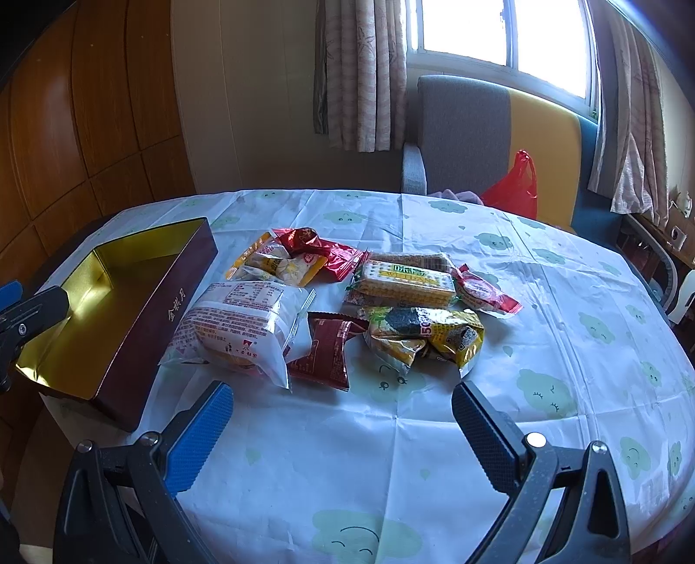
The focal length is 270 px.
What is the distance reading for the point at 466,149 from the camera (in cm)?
84.7

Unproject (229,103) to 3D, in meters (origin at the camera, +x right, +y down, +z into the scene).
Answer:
(-0.659, -1.174, 1.141)

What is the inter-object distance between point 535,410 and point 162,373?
33.1 cm

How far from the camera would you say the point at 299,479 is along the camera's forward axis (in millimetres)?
145

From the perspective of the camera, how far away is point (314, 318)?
220 mm

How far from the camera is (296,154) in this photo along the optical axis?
4.293 feet

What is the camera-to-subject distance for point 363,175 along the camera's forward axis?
1.313 metres

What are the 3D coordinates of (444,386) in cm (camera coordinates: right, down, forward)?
(8.1, 6.7, 19.3)

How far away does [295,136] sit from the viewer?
123.6cm

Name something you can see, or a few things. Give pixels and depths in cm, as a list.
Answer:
- white packet (243, 329): 17.7 cm
- red bag (516, 186): 56.8 cm
- cracker pack (403, 277): 24.9 cm

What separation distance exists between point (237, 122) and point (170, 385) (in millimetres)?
1605

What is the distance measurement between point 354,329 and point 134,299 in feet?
0.990

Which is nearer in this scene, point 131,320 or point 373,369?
point 373,369

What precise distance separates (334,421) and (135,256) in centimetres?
41.7

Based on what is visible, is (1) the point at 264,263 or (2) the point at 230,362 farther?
(1) the point at 264,263

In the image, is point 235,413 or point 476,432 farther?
point 235,413

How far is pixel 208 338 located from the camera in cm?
17.6

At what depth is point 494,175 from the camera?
2.839 feet
